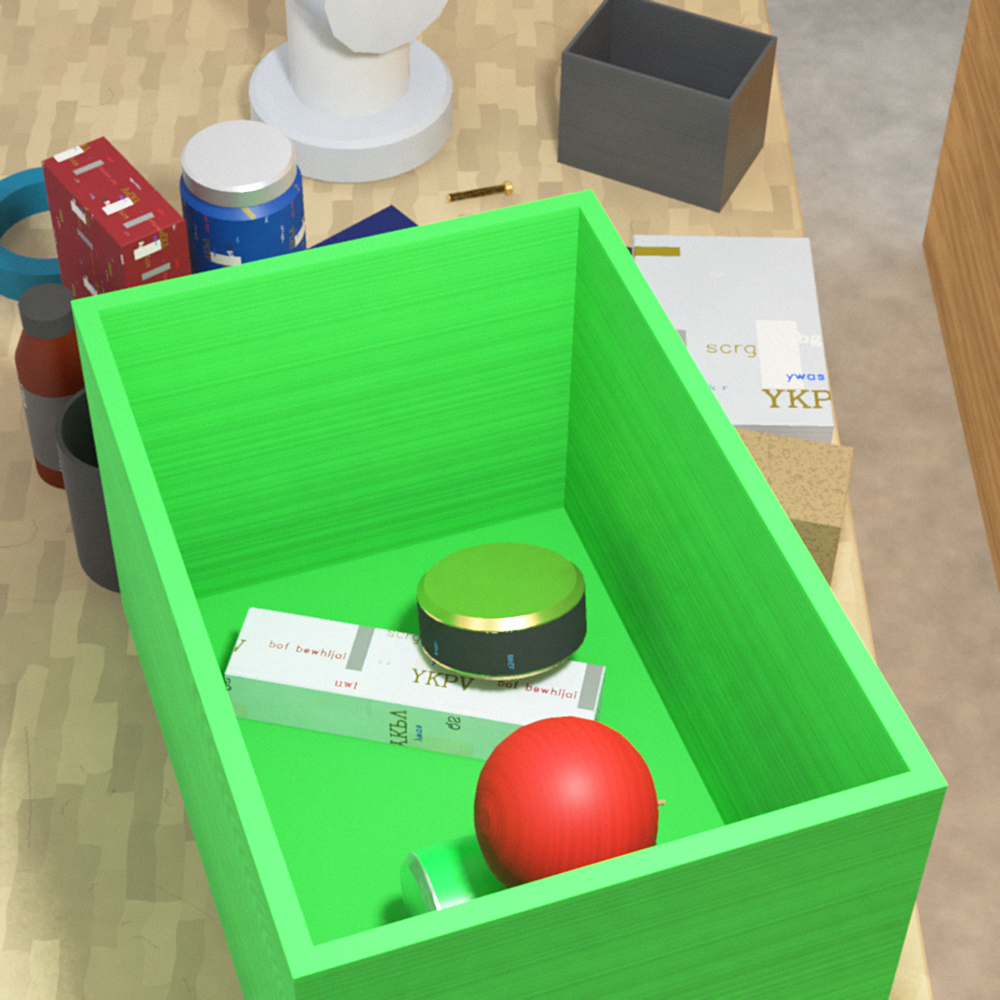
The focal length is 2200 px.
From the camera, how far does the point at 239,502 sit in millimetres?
1146

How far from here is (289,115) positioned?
142.8 cm

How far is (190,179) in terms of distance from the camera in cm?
120.7

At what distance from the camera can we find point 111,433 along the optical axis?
3.229 ft

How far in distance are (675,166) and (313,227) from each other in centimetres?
23.5

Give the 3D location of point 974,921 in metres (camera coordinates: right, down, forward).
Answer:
(0.435, 0.387, 2.023)

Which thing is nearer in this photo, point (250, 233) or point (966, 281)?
point (250, 233)

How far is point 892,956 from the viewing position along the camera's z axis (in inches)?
36.74

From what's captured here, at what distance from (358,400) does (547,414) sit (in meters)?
0.113

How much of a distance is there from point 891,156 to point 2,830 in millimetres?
1953

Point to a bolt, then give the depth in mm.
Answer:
(482, 192), 1423 mm

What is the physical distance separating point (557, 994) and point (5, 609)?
457 mm

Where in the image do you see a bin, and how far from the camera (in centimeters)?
[662, 115], 138.9 centimeters

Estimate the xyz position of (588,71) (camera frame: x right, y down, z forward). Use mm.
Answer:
(56, -271, 1392)

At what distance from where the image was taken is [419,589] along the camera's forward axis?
1107mm

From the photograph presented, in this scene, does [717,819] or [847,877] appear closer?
[847,877]

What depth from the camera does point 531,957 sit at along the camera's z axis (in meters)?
0.831

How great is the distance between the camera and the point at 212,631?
1.173 m

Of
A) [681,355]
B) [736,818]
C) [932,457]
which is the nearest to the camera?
[681,355]
